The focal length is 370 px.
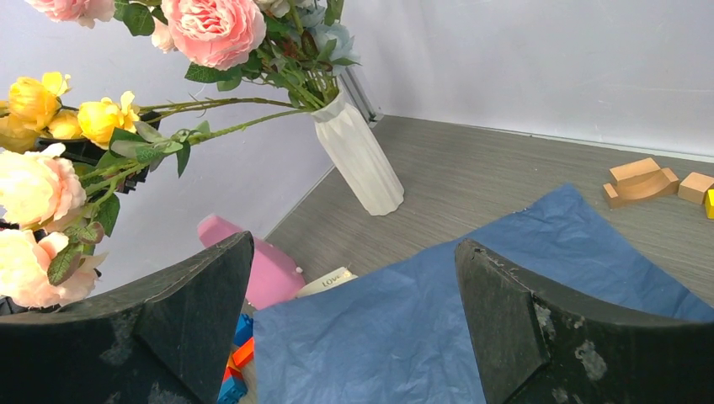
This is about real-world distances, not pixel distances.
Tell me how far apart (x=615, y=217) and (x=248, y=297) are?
550 millimetres

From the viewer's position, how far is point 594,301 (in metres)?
0.083

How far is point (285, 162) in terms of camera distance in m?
0.873

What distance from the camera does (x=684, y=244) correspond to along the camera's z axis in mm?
418

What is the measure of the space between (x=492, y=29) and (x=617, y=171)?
0.280 metres

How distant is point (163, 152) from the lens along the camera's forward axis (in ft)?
1.146

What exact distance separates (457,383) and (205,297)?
1.326ft

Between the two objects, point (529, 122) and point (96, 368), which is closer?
point (96, 368)

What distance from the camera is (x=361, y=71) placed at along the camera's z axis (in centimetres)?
87.6

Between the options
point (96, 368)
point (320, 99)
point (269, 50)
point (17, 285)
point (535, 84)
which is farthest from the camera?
point (535, 84)

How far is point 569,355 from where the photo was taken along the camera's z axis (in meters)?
0.070

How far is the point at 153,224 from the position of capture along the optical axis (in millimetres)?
721

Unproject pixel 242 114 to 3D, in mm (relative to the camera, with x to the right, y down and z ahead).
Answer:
(-251, -190, 780)

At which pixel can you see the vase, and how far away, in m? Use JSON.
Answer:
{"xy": [360, 160], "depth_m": 0.592}

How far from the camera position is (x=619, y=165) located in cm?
52.3

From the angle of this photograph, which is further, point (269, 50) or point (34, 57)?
point (34, 57)

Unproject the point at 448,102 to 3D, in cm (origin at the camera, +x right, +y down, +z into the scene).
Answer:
(18.3, -20.8, 74.7)

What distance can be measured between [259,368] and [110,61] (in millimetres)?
563
